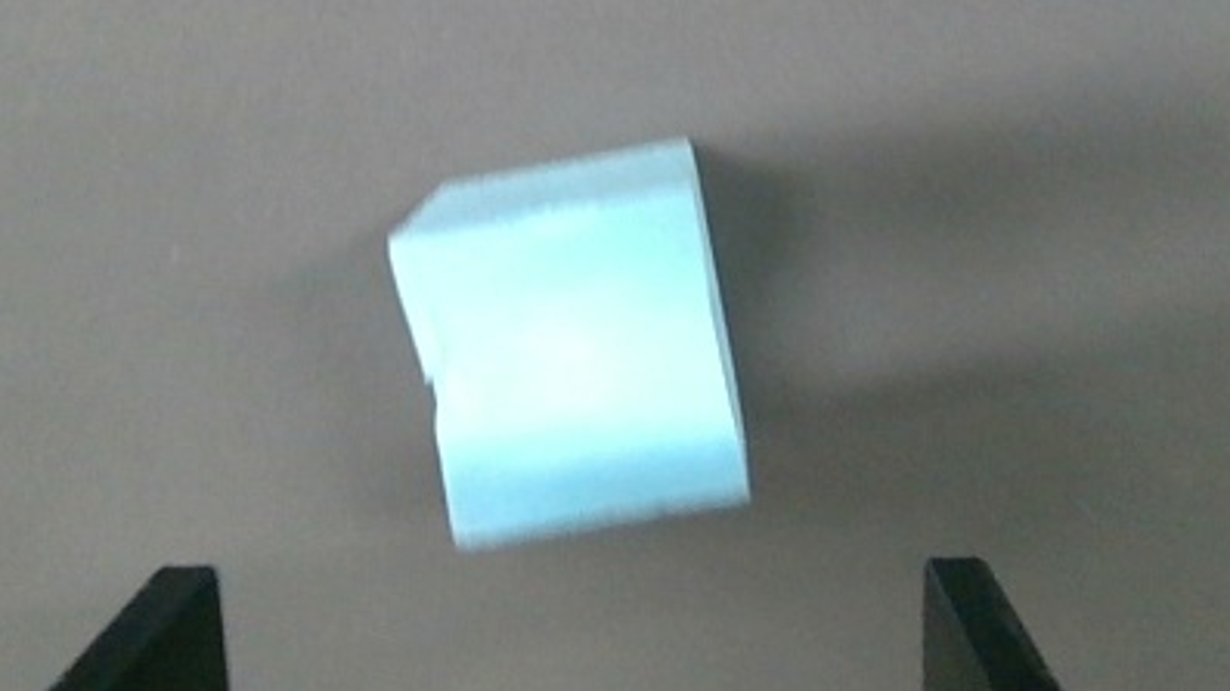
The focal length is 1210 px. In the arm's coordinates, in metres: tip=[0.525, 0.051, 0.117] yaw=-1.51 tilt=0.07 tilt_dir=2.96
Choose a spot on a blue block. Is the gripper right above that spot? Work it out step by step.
Blue block: at (574, 345)
Spot straight below the gripper: (603, 474)
Gap right in the picture ≈ -0.004 m
Gap up in the picture ≈ 0.025 m
Picture right, in the arm's axes = (cos(yaw), sin(yaw)) = (cos(-1.51), sin(-1.51)) = (0.061, -0.998)
Picture up, in the arm's axes = (-sin(yaw), cos(yaw)) = (0.998, 0.061)
Move = gap right × picture right + gap up × picture up = -0.004 × (0.061, -0.998) + 0.025 × (0.998, 0.061) = (0.025, 0.006) m
Target = tip + move = (0.525, 0.051) + (0.025, 0.006) = (0.550, 0.057) m
Distance to move = √(0.025² + 0.006²) = 0.026 m
Lined up (within 0.02 m)? 0.026 ≥ 0.02, so no
